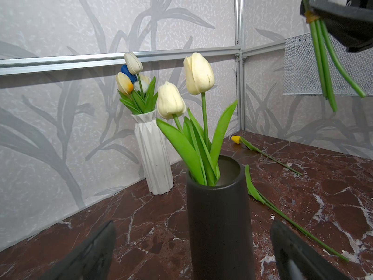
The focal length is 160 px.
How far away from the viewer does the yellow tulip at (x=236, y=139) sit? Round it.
72 cm
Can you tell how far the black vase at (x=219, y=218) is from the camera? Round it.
16 cm
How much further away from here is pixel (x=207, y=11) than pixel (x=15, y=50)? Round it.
27 cm
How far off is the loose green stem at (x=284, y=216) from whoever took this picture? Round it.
35 cm
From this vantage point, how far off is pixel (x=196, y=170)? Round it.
18 cm
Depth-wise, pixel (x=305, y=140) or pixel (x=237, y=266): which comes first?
pixel (x=237, y=266)
